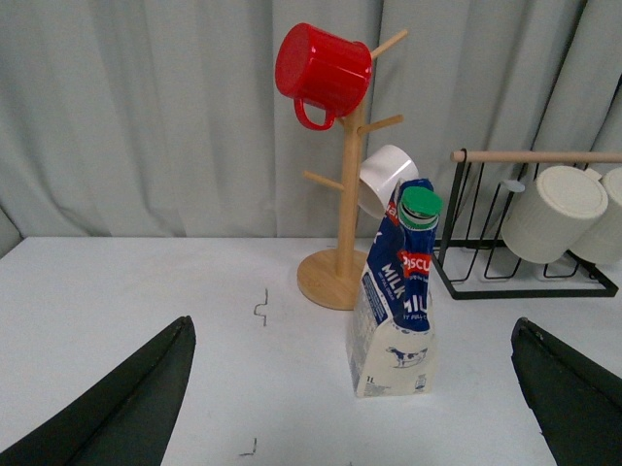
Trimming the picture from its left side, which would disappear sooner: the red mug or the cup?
The red mug.

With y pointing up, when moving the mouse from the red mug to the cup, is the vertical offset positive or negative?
Negative.

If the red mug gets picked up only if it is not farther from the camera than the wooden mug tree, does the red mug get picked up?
Yes.

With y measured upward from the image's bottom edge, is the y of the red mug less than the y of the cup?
No.

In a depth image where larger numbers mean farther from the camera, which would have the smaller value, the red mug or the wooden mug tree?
The red mug.

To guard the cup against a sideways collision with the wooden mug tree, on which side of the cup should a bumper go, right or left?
Left.

